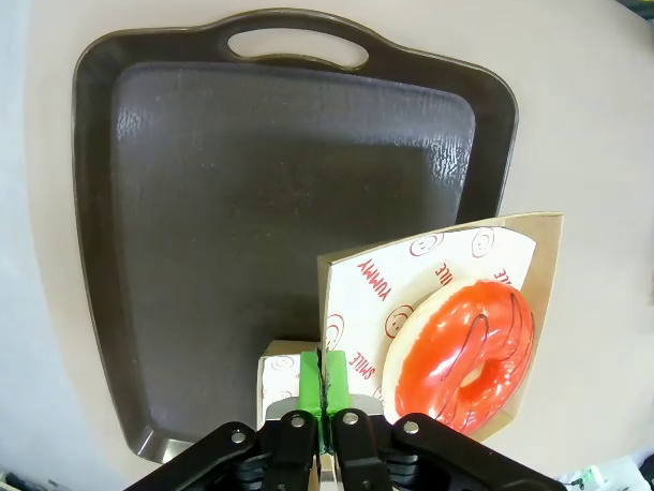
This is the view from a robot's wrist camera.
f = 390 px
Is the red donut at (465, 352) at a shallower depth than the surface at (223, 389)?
Yes.
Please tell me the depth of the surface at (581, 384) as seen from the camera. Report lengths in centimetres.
Looks like 36.2 centimetres.
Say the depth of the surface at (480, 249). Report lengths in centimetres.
It's roughly 15.9 centimetres from the lens.
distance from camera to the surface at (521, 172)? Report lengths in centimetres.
Roughly 26.3 centimetres from the viewpoint.
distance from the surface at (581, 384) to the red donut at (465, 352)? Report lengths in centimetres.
Estimated: 33.7 centimetres.
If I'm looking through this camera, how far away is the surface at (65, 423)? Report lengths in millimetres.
That's 345 millimetres.
